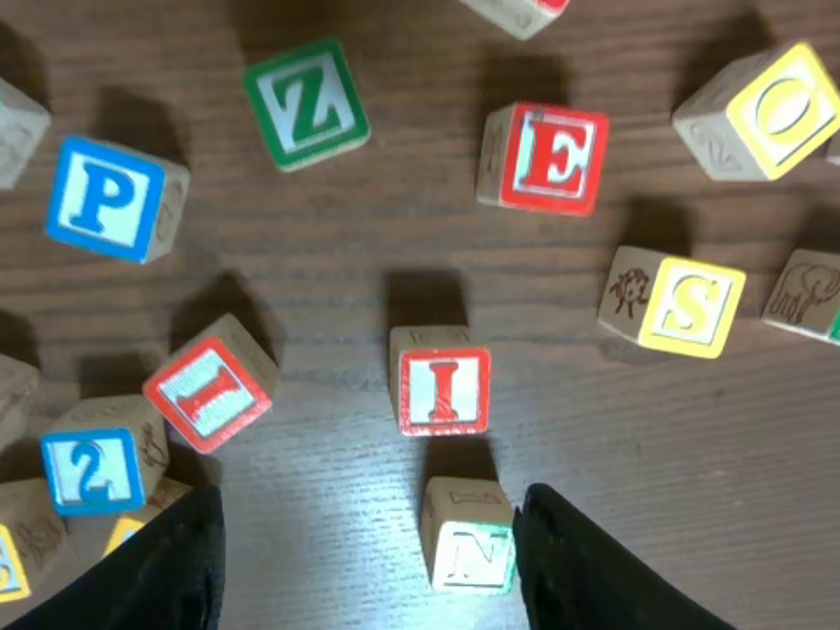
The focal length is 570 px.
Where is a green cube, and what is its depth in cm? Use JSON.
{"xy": [314, 123], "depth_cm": 16.4}
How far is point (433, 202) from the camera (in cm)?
20.1
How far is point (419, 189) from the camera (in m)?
0.199
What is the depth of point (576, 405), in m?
0.223
